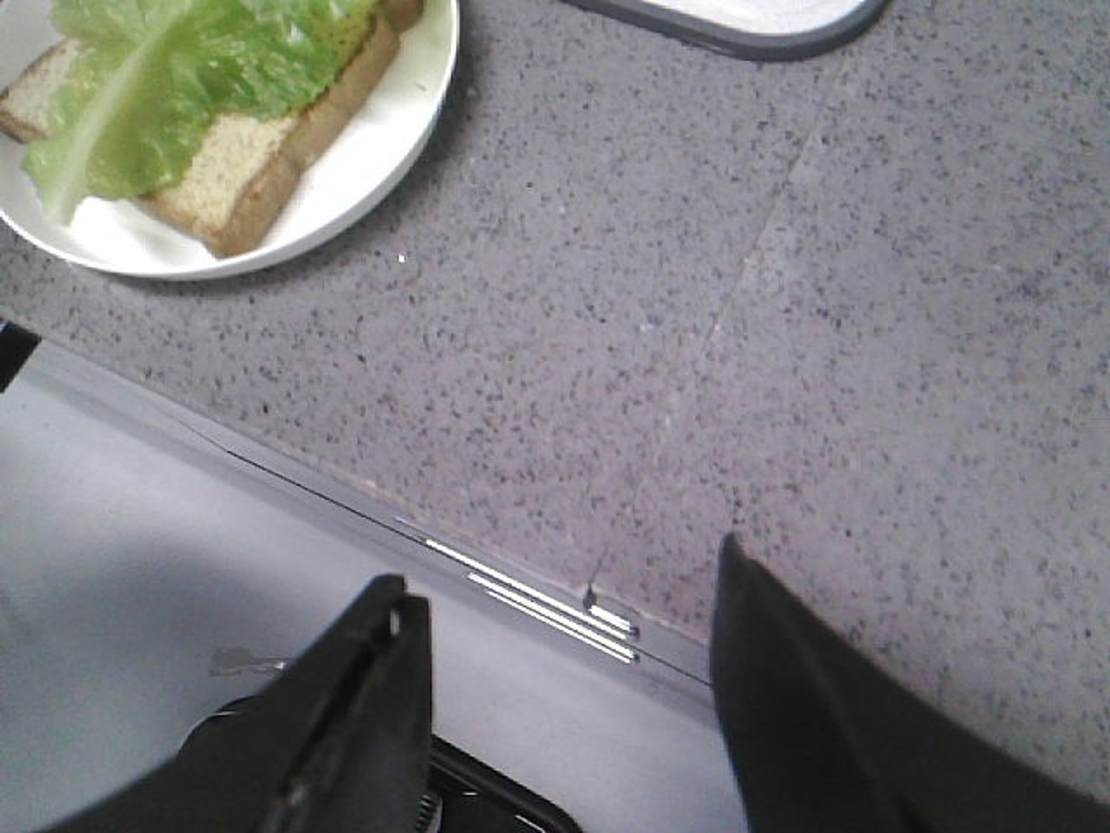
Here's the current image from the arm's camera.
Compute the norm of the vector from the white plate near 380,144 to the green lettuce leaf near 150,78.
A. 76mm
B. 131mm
A. 76mm
